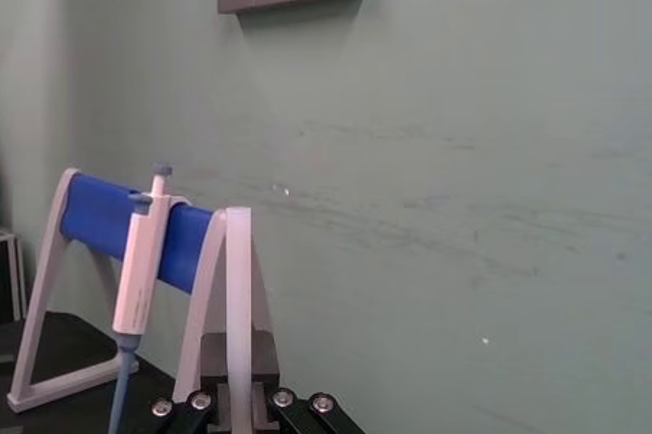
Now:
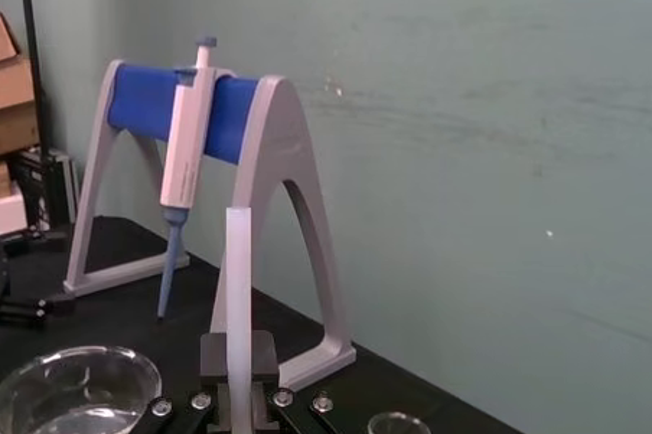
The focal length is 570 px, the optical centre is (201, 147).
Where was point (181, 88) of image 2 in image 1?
[136, 216]
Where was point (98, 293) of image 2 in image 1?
[44, 405]
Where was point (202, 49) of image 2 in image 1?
[158, 178]
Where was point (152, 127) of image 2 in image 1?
[105, 244]
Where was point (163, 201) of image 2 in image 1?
[116, 327]
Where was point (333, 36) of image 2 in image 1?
[281, 139]
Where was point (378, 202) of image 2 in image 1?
[325, 302]
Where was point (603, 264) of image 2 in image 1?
[535, 374]
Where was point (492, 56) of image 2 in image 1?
[428, 171]
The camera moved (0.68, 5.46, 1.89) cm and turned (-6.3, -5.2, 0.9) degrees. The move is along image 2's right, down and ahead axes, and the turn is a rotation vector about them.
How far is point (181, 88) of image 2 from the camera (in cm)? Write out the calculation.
Same point in image 1: (136, 216)
Lens distortion: small
Corrected for the turn = (136, 216) rotated by (6.3, 5.2, -0.9) degrees = (189, 153)
Disparity in y = 153 - 88 = 65 px
Pixels from centre = 153 - 147 = 6 px
Depth = (focal length * move down - pixels from centre * move ahead) / disparity = (570 * 5.46 - 6 * 1.89) / 65 = (3112.2 - 11.34) / 65 = 3100.86 / 65 = 47.7 cm
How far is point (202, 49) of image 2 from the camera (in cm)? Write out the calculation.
Same point in image 1: (158, 178)
Lens distortion: small
Corrected for the turn = (158, 178) rotated by (6.3, 5.2, -0.9) degrees = (210, 115)
Disparity in y = 115 - 49 = 66 px
Pixels from centre = 115 - 147 = -32 px
Depth = (focal length * move down - pixels from centre * move ahead) / disparity = (570 * 5.46 - (-32) * 1.89) / 66 = (3112.2 - (-60.48)) / 66 = 3172.68 / 66 = 48.1 cm
